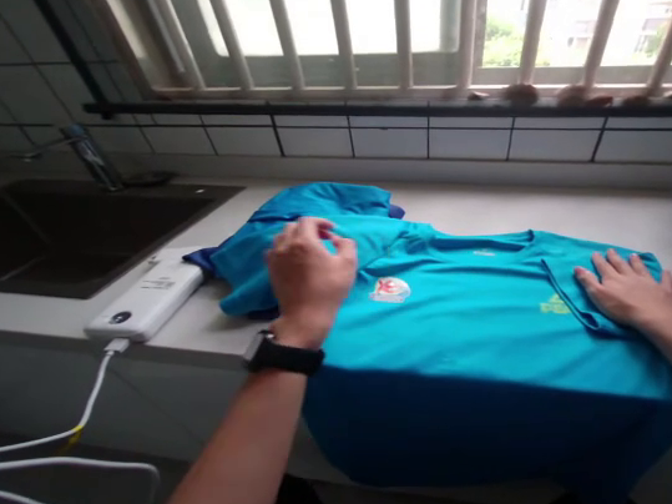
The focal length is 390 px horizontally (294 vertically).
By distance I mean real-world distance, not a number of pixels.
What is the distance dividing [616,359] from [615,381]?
31 mm

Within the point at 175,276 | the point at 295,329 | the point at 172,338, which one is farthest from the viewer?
the point at 175,276

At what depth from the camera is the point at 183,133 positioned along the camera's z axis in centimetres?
85.9

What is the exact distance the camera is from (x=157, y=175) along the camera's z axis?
35.07 inches

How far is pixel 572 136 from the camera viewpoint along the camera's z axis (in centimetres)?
61.3

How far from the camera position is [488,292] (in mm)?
448

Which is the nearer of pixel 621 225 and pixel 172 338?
pixel 172 338

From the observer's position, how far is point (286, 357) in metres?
0.319

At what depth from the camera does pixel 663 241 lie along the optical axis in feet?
1.577

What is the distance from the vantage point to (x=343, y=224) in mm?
516

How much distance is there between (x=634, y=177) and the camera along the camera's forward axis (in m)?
0.631

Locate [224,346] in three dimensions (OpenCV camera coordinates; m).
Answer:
(-0.113, 0.130, 0.446)

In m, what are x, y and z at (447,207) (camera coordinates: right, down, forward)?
(0.199, -0.104, 0.673)

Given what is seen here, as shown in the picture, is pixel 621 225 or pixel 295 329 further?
pixel 621 225

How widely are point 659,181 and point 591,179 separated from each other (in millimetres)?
121

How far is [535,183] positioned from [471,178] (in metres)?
0.126

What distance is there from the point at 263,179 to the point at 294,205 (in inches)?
12.56

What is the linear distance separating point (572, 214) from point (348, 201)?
1.211ft

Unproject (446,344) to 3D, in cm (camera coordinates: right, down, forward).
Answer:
(11.3, 12.5, 39.1)

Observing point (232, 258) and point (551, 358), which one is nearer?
point (551, 358)

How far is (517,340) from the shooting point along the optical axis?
0.381m

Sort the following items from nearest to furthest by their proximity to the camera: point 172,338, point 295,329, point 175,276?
1. point 295,329
2. point 172,338
3. point 175,276

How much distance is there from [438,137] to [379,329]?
496mm
